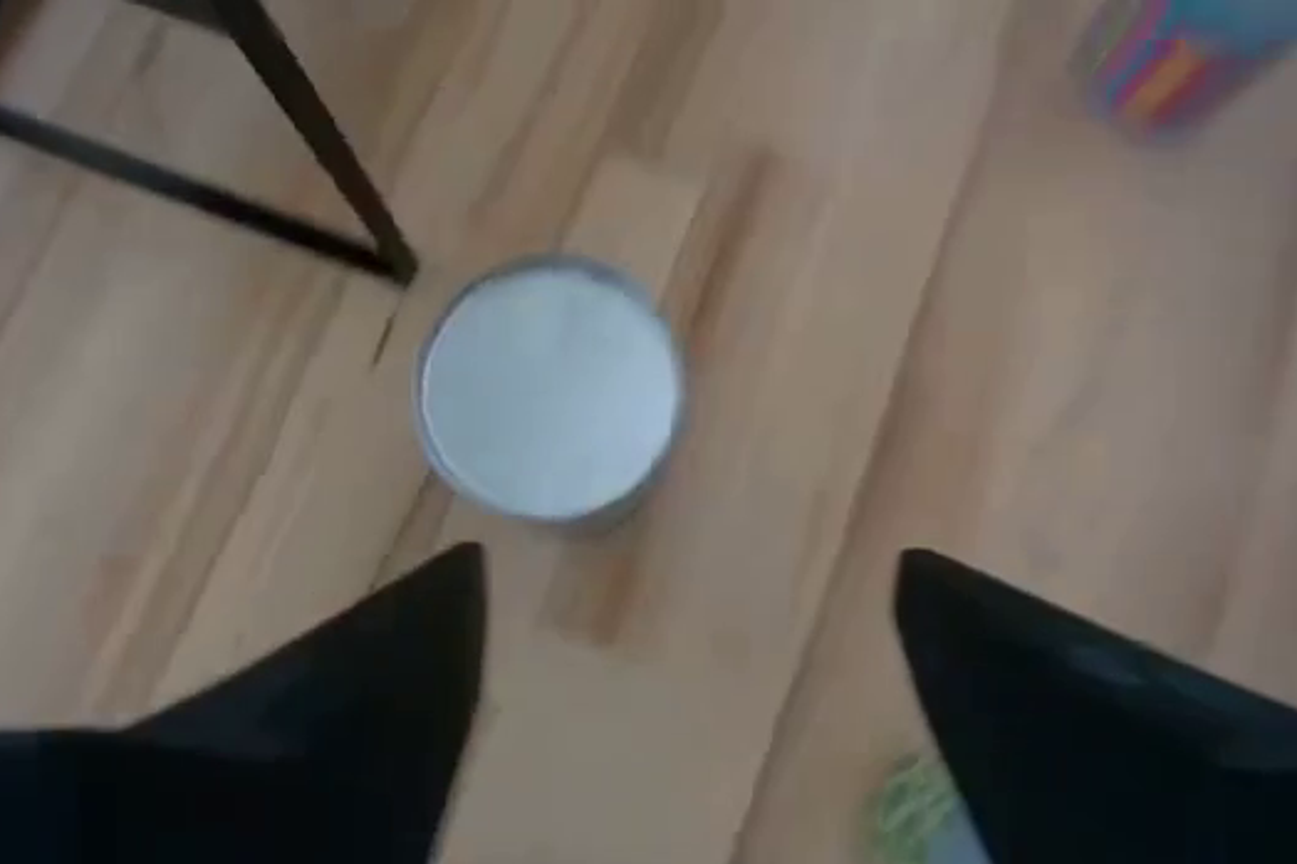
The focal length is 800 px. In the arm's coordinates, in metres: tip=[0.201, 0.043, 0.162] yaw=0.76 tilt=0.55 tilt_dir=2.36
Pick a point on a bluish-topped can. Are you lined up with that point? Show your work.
Bluish-topped can: pixel (1172, 50)
Spot straight below the gripper: (675, 609)
Gap right in the image ~ 0.178 m
Gap up in the image ~ 0.195 m
Image right, in the arm's axes = (cos(yaw), sin(yaw)) = (cos(0.76), sin(0.76)) = (0.725, 0.689)
Image up, in the arm's axes = (-sin(yaw), cos(yaw)) = (-0.689, 0.725)
Move = gap right * image right + gap up * image up = 0.178 * (0.725, 0.689) + 0.195 * (-0.689, 0.725) = (-0.005, 0.264) m
Goal = tip + move = (0.201, 0.043) + (-0.005, 0.264) = (0.196, 0.307) m
Length of the move = sqrt((-0.005)**2 + 0.264**2) = 0.264 m
Lined up (within 0.02 m)? 0.264 >= 0.02, so no
